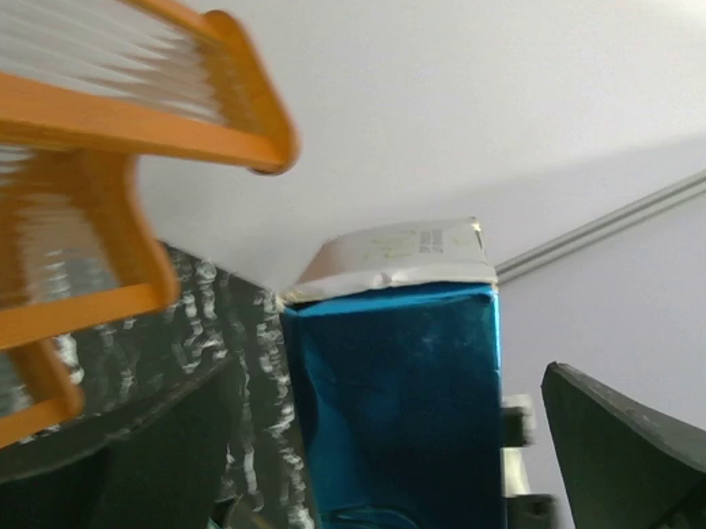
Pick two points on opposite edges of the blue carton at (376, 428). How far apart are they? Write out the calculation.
Real span ≈ 4.2 cm
Endpoints: (304, 431), (500, 423)
Span in the image = √((500 − 304)² + (431 − 423)²) = 196 px
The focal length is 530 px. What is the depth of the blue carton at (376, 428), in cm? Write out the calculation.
Distance = focal length × real span / span in the image = 530 × 4.2 / 196 = 11.4 cm
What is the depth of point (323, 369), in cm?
11.0
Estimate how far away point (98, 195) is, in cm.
37.5
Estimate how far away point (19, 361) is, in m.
0.43
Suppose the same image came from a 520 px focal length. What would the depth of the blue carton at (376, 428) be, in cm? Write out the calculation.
Distance = focal length × real span / span in the image = 520 × 4.2 / 196 = 11.1 cm
